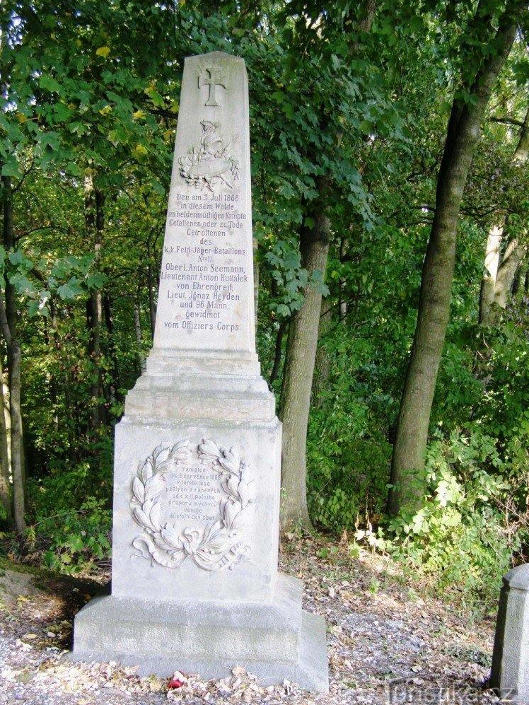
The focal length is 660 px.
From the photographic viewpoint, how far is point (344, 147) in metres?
7.59

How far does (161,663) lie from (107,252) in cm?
966

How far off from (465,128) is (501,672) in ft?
19.9

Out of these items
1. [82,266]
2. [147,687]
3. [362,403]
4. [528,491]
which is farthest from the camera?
[362,403]

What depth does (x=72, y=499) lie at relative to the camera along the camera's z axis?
10.8m

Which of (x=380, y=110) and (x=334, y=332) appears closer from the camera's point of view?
(x=380, y=110)

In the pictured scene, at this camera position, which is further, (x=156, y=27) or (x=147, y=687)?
(x=156, y=27)

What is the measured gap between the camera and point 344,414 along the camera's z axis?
31.2ft

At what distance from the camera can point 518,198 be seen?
32.3ft

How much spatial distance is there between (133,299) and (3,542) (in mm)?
8585

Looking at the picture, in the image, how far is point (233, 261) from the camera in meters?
4.40

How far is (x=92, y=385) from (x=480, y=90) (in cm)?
862

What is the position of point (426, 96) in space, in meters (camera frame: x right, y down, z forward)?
(2.27, -3.60, 9.41)

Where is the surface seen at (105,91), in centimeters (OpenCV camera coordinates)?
(-139, -227, 575)

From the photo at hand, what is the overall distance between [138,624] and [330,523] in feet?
16.8

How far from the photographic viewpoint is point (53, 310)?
43.6ft

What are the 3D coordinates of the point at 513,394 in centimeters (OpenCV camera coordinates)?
(337, 58, 897)

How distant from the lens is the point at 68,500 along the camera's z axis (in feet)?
35.5

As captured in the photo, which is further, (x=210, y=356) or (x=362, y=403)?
(x=362, y=403)

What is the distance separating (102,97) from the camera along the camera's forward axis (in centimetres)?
629

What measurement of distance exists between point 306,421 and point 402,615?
8.88ft

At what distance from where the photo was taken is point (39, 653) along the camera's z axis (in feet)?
13.5

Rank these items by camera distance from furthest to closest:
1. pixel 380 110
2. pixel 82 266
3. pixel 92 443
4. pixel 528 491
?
pixel 92 443 → pixel 528 491 → pixel 380 110 → pixel 82 266
